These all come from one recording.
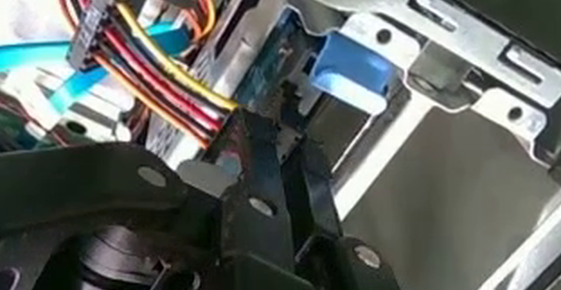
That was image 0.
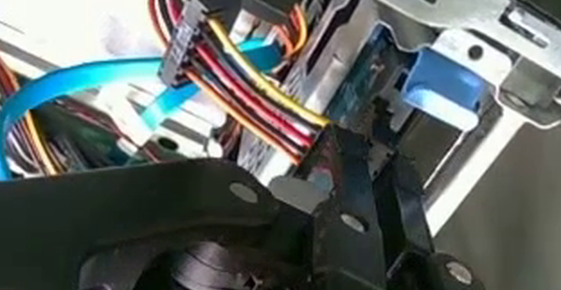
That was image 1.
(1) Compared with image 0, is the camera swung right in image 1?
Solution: No.
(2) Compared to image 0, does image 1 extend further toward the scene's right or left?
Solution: Left.
